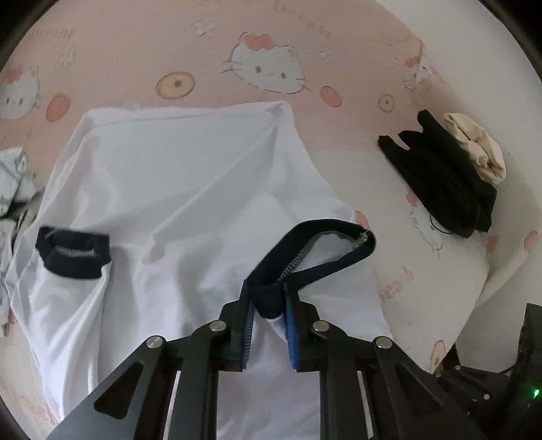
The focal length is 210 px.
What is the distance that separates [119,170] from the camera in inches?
7.15

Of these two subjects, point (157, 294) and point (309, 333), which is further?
point (157, 294)

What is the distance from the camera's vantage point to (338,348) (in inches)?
2.38

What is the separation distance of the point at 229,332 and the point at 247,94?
1.144 ft

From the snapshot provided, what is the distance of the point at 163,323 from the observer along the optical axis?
0.109m

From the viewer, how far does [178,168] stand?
19.9cm

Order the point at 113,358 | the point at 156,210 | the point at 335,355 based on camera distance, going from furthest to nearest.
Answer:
1. the point at 156,210
2. the point at 113,358
3. the point at 335,355

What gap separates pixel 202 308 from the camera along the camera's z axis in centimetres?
12.2

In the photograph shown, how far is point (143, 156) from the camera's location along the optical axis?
0.651 feet

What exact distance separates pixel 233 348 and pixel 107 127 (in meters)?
0.330

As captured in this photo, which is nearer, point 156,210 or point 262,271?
point 262,271

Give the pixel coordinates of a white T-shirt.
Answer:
(176, 190)

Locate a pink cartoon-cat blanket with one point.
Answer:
(264, 41)

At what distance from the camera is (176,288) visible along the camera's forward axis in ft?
0.402

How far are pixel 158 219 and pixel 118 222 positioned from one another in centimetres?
4.1

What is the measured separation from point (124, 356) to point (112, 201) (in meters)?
0.142

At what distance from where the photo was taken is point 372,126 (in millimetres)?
374

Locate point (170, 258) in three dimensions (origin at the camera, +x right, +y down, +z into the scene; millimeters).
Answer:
(-70, 22, 136)

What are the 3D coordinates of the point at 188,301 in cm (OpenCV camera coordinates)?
(-5.1, 4.8, 12.0)

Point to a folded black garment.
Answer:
(444, 183)
